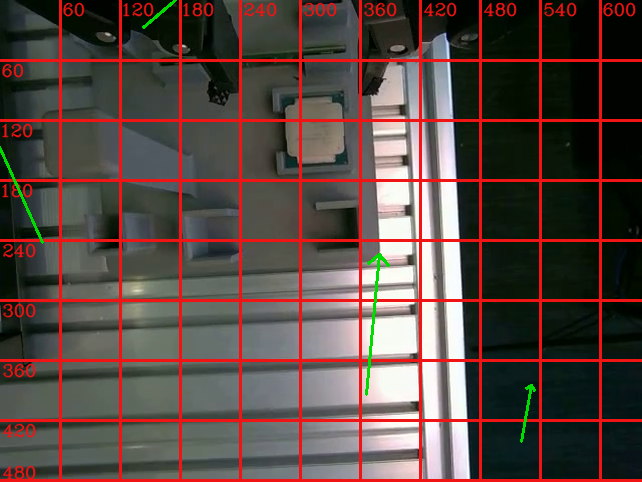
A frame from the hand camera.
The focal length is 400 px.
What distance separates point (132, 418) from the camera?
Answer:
12.8 inches
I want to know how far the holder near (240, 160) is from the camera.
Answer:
12.3 inches
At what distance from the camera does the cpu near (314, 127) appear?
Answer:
11.6 inches
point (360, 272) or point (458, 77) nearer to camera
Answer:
point (360, 272)
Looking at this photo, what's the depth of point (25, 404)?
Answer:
12.7 inches
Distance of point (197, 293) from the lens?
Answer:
12.7 inches
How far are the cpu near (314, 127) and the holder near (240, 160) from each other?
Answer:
2.5 inches
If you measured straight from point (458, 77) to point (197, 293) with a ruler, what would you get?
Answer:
42.5 inches
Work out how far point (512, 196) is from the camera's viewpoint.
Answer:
45.4 inches
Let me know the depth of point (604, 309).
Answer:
41.9 inches
